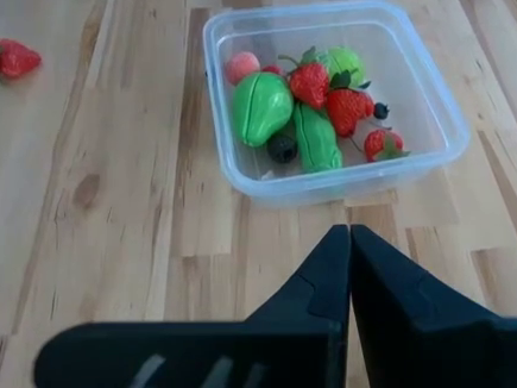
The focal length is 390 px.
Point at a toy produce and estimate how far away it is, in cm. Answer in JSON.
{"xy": [263, 98], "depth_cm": 30.2}
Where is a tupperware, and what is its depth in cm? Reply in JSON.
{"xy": [365, 25], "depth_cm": 34.8}
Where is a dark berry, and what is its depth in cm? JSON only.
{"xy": [281, 144], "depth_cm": 31.5}
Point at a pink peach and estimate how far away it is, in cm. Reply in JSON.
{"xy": [241, 66], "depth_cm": 32.1}
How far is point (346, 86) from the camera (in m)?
0.336
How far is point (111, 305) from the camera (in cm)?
25.6
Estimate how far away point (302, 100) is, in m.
0.316
